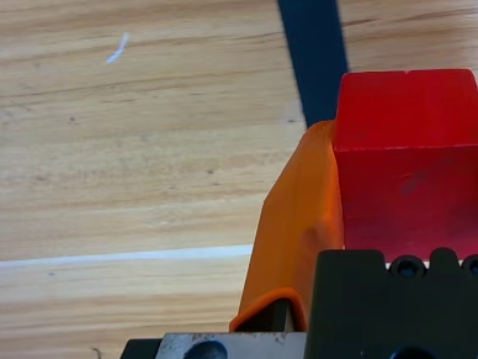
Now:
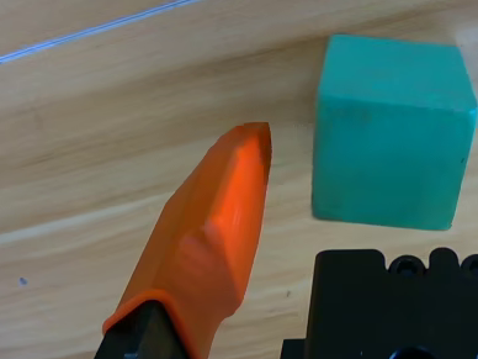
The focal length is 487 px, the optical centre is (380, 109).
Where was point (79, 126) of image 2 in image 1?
out of view
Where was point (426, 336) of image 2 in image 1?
on the gripper
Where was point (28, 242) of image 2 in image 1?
out of view
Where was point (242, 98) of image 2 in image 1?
out of view
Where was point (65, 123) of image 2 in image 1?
out of view
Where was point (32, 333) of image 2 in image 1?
out of view
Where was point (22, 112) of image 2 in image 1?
out of view
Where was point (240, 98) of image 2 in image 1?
out of view
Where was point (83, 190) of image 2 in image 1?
out of view
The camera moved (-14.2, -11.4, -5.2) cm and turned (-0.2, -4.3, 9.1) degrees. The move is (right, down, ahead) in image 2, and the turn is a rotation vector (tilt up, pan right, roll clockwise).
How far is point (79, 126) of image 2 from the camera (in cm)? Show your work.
In image 1: out of view, so can't triangulate
Depth ≈ 16.9 cm
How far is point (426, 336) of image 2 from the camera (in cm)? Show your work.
In image 1: it moves with the camera, so can't triangulate
Depth ≈ 6.7 cm
